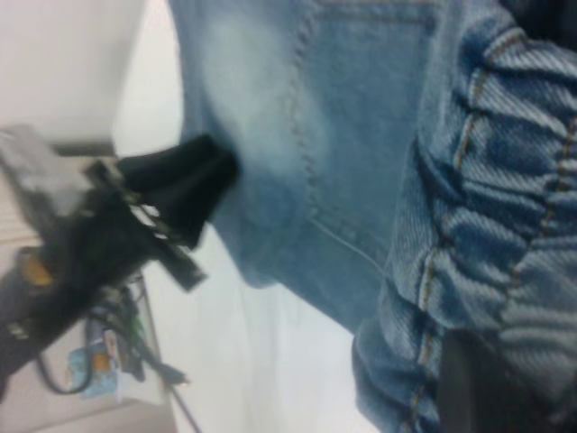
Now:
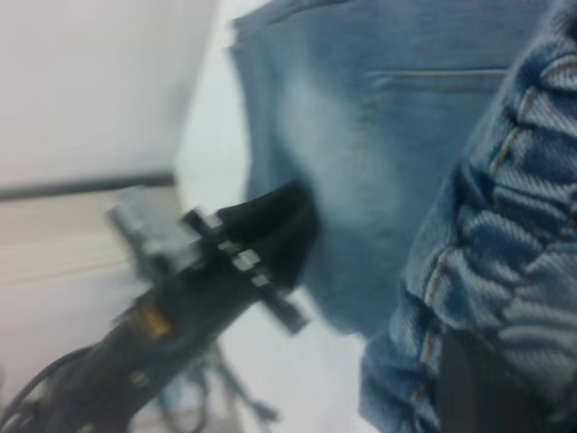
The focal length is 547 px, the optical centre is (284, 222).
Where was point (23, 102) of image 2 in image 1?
out of view
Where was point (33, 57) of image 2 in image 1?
out of view
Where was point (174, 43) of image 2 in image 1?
out of view
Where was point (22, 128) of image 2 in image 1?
out of view
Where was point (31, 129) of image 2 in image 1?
out of view
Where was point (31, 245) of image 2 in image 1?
out of view
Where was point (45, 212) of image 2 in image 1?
out of view
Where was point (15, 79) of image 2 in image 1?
out of view
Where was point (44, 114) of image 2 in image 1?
out of view
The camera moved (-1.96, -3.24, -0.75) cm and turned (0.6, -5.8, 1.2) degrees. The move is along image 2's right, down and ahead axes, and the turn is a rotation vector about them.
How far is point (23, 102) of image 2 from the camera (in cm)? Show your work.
Match in image 1: out of view, so can't triangulate
Depth ≈ 74.4 cm
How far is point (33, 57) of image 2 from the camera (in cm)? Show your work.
Match in image 1: out of view, so can't triangulate
Depth ≈ 66.4 cm
